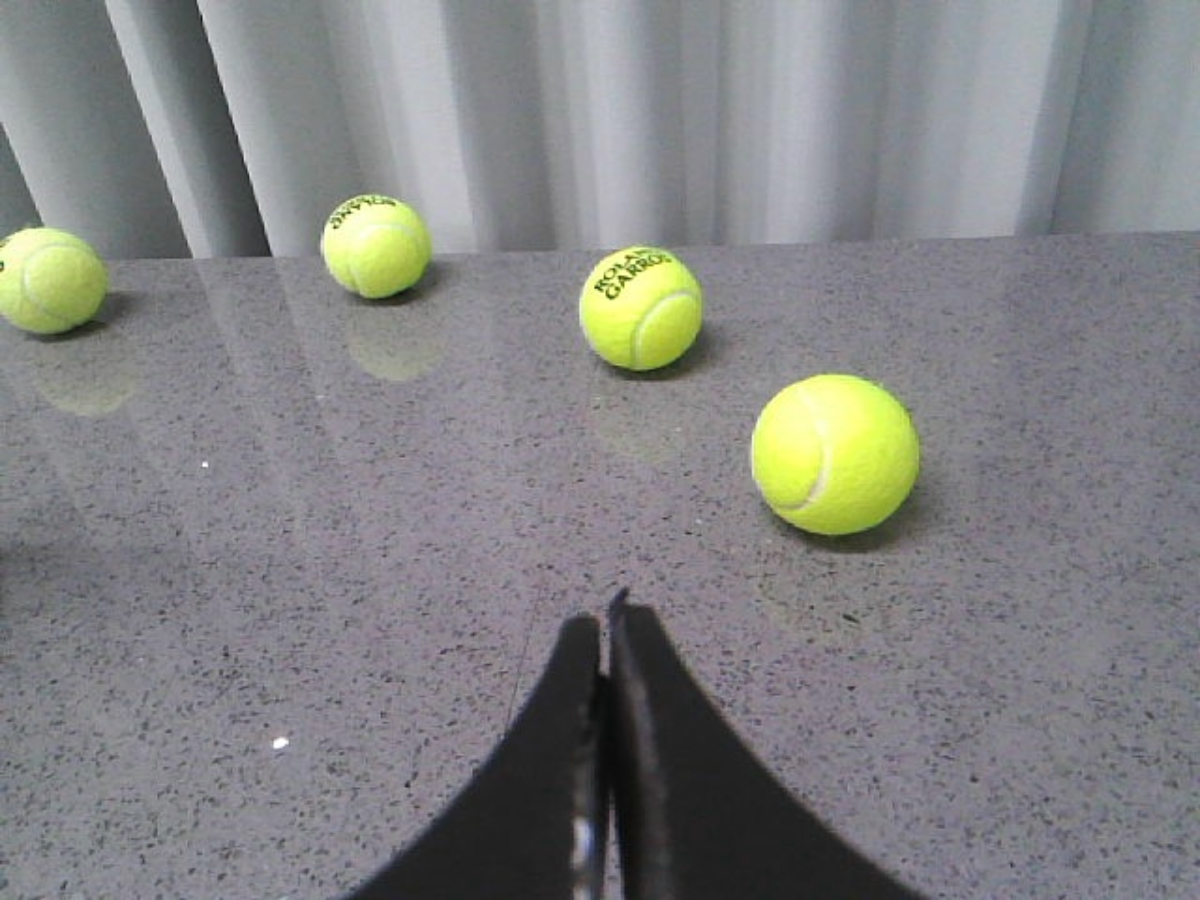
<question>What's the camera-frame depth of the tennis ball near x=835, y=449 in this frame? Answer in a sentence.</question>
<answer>From the lens, the tennis ball near x=835, y=449 is about 0.357 m away.</answer>
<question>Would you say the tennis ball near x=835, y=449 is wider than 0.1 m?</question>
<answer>nope</answer>
